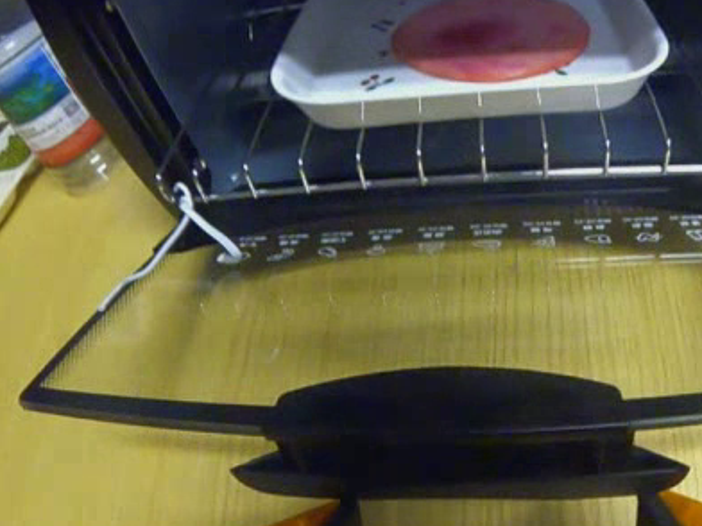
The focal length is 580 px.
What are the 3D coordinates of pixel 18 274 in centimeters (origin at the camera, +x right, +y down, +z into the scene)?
(-22.7, 0.9, 33.8)

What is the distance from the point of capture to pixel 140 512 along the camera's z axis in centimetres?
21.1

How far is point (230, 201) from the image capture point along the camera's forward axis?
25.5 cm

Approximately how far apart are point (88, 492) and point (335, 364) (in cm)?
13.8

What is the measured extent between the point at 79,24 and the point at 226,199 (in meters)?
0.113

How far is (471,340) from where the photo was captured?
22.4cm

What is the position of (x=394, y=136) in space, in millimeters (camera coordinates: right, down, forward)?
(17, -61, 240)

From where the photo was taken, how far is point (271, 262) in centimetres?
27.4

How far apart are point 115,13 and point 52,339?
202mm

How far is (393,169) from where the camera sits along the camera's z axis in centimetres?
23.3

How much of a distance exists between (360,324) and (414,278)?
0.034 m

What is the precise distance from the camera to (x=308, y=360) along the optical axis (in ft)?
0.774

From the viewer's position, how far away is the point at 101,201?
1.198 ft

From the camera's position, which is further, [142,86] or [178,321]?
[178,321]

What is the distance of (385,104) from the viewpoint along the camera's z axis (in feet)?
0.753

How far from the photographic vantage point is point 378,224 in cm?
26.1

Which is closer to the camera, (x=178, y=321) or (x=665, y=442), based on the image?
(x=665, y=442)

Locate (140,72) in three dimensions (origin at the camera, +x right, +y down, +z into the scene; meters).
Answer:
(-0.085, -0.081, 0.201)

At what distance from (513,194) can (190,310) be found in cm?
15.8

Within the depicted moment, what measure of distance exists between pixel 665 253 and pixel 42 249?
1.212 ft
